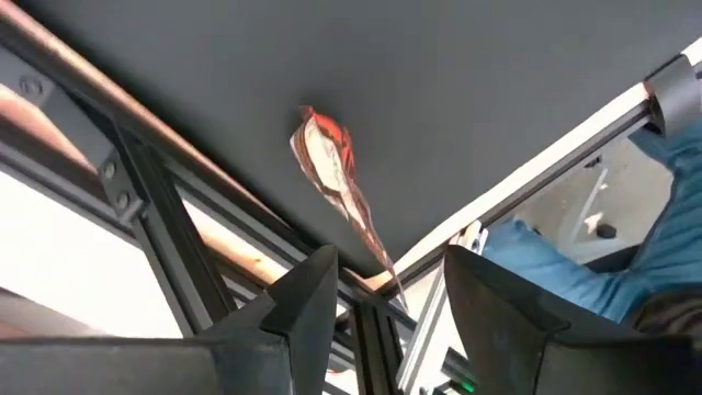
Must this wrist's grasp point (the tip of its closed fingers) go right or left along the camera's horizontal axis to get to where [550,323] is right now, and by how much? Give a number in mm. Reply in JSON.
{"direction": "right", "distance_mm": 23}

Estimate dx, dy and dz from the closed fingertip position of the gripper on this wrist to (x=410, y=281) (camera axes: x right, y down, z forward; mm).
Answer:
(39, 51, 200)

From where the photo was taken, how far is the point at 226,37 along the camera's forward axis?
193 mm

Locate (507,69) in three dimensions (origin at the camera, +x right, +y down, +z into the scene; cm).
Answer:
(9.7, -8.4, 22.5)

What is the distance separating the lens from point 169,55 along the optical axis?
0.19 metres

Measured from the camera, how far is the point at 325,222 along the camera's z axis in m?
0.27

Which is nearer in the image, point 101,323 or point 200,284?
point 200,284

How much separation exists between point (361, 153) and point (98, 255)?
199mm

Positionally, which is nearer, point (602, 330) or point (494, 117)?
point (602, 330)

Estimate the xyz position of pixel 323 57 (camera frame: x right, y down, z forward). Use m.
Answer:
(-0.018, -0.083, 0.206)

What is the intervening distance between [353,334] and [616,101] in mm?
257

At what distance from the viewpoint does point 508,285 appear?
75 millimetres

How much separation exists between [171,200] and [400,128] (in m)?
0.14

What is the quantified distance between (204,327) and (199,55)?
0.14 m

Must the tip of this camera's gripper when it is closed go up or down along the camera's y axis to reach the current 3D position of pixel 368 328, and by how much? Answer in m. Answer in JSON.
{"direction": "down", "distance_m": 0.082}

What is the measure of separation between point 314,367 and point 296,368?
1.5cm

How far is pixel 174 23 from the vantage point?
18.7 centimetres

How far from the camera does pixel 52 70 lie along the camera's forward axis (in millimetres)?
178

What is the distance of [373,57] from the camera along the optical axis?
210mm

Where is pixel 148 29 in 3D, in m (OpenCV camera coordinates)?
(-0.109, -0.091, 0.186)

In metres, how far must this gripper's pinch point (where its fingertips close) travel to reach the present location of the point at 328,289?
0.03

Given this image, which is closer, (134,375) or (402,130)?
(134,375)

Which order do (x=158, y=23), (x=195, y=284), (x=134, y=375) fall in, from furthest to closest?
(x=158, y=23) > (x=195, y=284) > (x=134, y=375)

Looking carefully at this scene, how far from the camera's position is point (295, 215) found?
25.9 cm

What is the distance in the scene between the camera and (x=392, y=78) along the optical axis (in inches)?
8.56

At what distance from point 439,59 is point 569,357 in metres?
0.20

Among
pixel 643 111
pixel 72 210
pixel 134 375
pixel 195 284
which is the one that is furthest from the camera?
pixel 643 111
